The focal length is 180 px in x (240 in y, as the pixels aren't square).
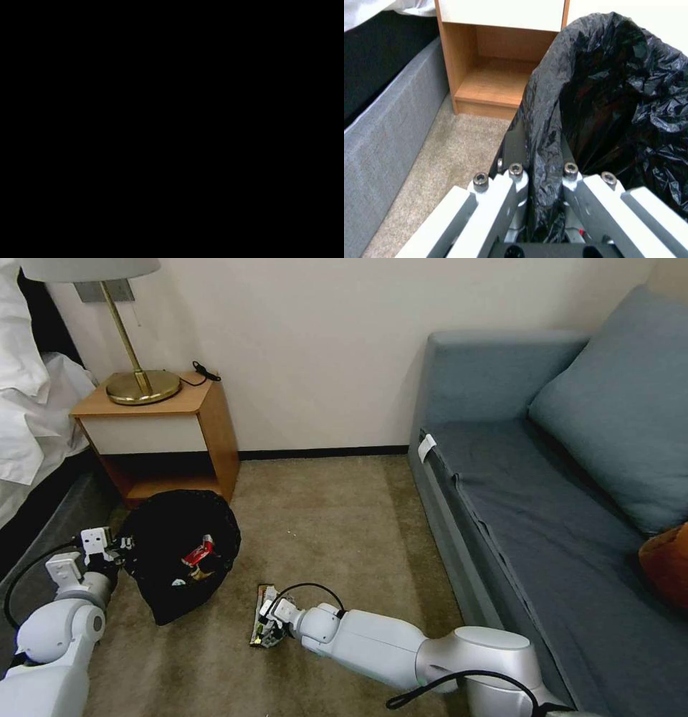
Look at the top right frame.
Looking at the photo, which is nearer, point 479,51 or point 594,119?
point 594,119

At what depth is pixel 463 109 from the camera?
0.721 meters

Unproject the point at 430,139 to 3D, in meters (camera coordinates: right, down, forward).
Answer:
(-0.310, 0.033, 0.633)

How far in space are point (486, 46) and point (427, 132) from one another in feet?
1.446

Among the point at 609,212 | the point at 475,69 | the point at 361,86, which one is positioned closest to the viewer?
the point at 609,212

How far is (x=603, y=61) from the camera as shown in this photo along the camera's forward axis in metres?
0.168

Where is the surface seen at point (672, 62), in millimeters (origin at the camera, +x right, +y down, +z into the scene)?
(156, -48, 172)

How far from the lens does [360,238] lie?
1.274 ft

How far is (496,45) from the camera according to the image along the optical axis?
2.874 ft

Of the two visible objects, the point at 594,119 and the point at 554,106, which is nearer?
the point at 554,106

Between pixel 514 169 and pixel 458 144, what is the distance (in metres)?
0.562

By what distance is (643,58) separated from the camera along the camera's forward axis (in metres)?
0.171

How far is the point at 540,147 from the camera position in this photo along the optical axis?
0.331 ft

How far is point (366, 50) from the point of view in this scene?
427 mm

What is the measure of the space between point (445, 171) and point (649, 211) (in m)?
0.560

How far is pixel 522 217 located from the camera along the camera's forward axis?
9.6 cm

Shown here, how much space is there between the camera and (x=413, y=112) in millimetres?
553

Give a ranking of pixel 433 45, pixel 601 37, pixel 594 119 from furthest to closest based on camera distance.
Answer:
pixel 433 45
pixel 594 119
pixel 601 37

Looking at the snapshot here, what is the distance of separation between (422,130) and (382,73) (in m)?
0.178

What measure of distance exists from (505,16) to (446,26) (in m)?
0.218

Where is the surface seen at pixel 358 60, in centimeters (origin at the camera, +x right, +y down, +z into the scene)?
(-37.1, -11.8, 40.8)

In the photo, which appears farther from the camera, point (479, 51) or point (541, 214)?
point (479, 51)

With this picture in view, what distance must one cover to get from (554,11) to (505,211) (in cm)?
49.9
